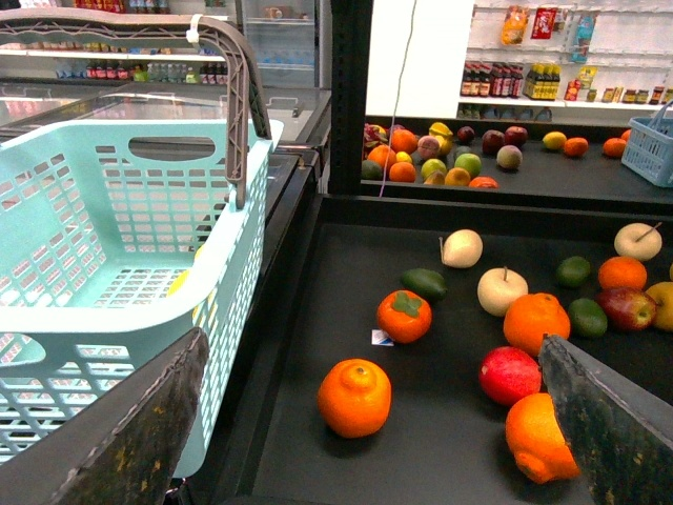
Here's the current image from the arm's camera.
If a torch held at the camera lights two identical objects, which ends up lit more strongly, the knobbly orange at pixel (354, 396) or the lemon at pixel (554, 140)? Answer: the knobbly orange
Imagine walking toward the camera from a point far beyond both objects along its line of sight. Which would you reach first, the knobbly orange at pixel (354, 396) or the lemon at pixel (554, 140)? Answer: the lemon
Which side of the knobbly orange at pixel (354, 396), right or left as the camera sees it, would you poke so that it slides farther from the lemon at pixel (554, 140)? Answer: right
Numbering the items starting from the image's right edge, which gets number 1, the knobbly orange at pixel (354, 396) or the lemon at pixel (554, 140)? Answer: the lemon
